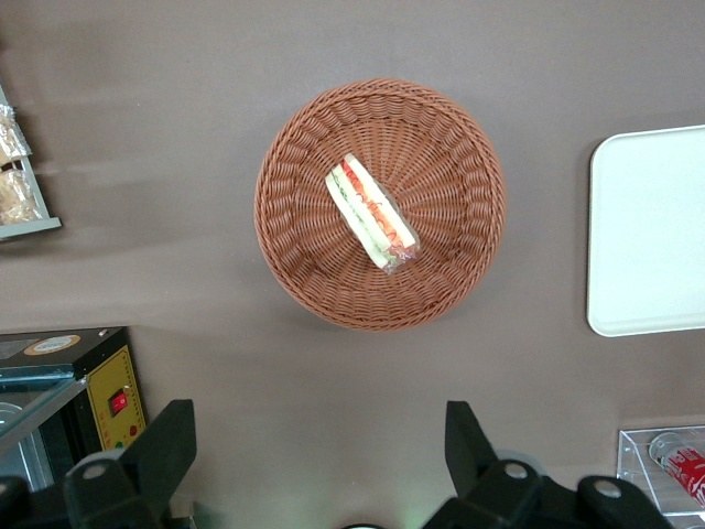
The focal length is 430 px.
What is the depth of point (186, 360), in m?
0.612
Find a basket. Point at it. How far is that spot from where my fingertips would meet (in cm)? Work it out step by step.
Where the fingertips would meet: at (323, 407), depth ≈ 16.3 cm
Basket: at (416, 142), depth ≈ 51.7 cm
Ahead = object depth − fingertip depth = 51.7 − 16.3 = 35.4 cm
Right of the fingertips ≈ 8.7 cm
Down from the fingertips ≈ -20.7 cm
Distance = √(ahead² + right² + down²) = √(35.4² + 8.7² + (-20.7)²) = 41.9 cm
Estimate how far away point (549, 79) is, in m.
0.509
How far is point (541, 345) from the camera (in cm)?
59.4
